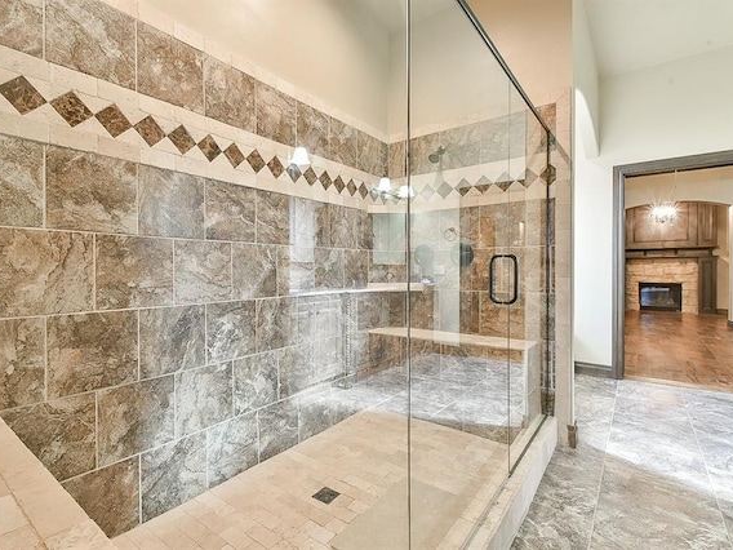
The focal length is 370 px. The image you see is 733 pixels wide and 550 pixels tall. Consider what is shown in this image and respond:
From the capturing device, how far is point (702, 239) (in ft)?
26.8

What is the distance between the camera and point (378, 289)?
3016 mm

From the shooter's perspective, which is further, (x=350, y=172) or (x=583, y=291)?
(x=583, y=291)

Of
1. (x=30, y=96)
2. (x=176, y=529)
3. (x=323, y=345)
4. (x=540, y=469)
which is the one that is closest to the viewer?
(x=30, y=96)

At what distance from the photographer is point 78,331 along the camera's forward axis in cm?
139

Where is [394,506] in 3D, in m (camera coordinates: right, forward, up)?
(0.12, 1.57, -0.97)

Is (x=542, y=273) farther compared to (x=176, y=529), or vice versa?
(x=542, y=273)

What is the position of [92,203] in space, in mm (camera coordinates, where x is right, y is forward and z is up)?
(-1077, 1433, 281)

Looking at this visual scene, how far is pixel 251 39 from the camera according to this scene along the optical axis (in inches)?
81.2

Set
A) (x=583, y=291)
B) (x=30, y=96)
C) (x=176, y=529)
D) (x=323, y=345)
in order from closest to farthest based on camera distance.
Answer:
(x=30, y=96)
(x=176, y=529)
(x=323, y=345)
(x=583, y=291)

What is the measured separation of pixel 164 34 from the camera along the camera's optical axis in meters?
1.66

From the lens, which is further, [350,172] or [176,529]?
[350,172]

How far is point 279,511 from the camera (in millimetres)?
1614

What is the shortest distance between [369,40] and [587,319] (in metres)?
3.56

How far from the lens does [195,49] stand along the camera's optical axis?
70.0 inches

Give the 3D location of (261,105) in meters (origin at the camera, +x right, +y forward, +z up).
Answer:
(-0.61, 2.12, 0.97)

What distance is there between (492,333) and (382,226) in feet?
3.91

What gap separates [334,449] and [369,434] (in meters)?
0.26

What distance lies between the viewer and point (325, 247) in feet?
8.68

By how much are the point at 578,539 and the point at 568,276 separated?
1.50 m

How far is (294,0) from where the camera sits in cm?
238

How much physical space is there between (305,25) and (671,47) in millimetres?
3409

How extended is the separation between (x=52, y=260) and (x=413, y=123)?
6.19ft
